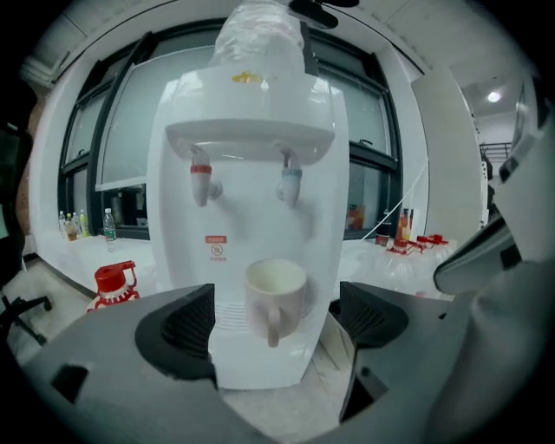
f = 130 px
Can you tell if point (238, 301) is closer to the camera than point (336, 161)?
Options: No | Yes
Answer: No
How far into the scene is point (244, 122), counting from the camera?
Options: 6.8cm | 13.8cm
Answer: 13.8cm
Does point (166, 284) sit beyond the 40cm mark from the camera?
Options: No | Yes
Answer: No
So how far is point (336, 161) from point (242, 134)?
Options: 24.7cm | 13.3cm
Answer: 13.3cm
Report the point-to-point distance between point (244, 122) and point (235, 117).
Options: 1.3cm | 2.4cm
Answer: 1.3cm
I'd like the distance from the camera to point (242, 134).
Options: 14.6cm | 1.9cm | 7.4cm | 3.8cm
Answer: 14.6cm
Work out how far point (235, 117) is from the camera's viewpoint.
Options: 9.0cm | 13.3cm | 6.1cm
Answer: 13.3cm
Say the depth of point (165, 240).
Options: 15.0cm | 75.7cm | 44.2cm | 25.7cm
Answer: 15.0cm
